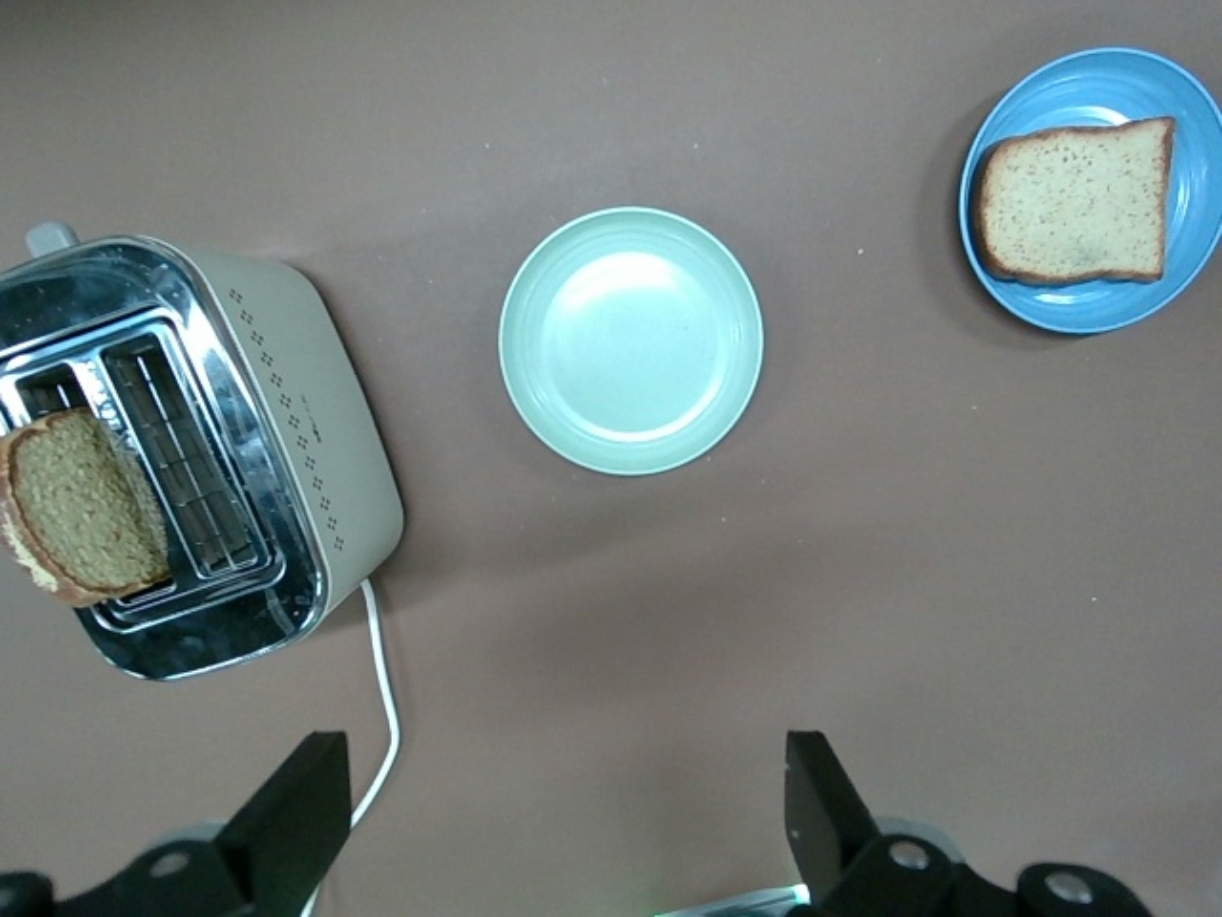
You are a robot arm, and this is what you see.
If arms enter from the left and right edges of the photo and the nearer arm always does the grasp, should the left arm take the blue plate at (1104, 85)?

no

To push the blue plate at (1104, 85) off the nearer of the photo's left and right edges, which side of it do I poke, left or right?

left

